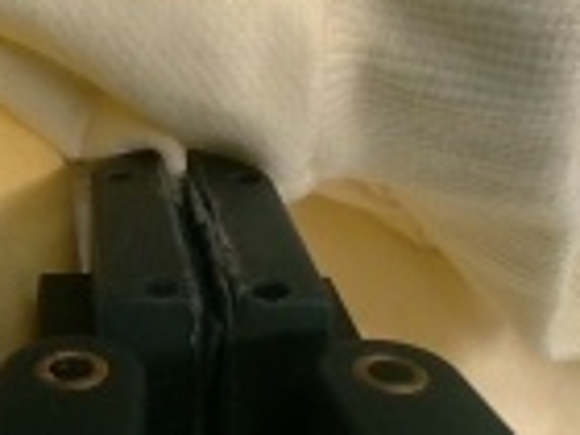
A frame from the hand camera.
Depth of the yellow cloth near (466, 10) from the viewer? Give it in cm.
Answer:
10 centimetres, roughly.
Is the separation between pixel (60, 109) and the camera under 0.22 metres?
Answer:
yes
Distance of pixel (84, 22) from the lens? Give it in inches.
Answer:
About 4 inches from the camera.
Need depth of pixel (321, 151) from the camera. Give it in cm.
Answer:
Roughly 12 centimetres.
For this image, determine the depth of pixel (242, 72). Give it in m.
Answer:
Close to 0.10 metres.
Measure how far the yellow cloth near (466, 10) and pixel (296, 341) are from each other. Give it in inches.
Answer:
Around 2 inches, point to point.
